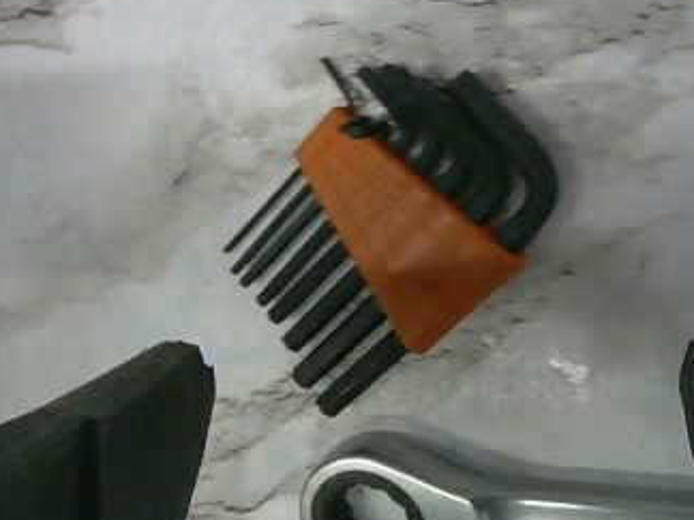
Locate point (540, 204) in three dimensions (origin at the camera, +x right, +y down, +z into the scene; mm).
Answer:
(37, -11, 159)

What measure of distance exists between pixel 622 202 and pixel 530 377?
1.69 inches

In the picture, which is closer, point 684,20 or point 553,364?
point 684,20

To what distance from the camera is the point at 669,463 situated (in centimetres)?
16.6

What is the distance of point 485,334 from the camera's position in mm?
177

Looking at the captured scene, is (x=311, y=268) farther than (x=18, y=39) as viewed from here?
No

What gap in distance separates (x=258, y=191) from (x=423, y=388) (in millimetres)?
57

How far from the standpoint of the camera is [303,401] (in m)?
0.20

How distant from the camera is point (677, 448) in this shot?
0.16 metres

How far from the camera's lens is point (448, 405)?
0.19 metres

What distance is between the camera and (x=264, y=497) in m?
0.22

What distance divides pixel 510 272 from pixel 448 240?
1.4 cm

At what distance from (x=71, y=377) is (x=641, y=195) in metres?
0.16

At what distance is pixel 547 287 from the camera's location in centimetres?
16.8

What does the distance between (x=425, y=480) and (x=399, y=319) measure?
0.04m

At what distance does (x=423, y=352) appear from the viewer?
0.17 meters

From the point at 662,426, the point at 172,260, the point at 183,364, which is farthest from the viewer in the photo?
the point at 172,260

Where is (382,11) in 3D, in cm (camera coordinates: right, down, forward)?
(0.7, -5.0, 16.9)

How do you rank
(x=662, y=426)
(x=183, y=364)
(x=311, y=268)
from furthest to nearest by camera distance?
(x=311, y=268)
(x=662, y=426)
(x=183, y=364)

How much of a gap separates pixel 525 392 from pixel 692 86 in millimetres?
72

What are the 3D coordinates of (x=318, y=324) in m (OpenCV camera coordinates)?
(-0.006, 0.014, 0.191)

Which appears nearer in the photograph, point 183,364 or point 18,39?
point 183,364

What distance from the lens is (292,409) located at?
20.5 cm
